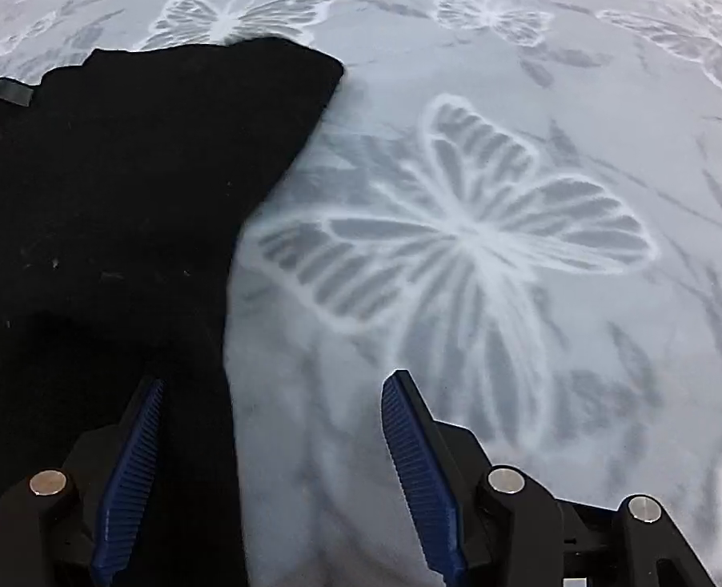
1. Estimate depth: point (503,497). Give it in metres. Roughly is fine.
about 0.08 metres
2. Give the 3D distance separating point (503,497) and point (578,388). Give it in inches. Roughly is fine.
about 3 inches
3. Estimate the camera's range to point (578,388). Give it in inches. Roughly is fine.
about 5 inches
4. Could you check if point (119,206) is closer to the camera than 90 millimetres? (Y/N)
N
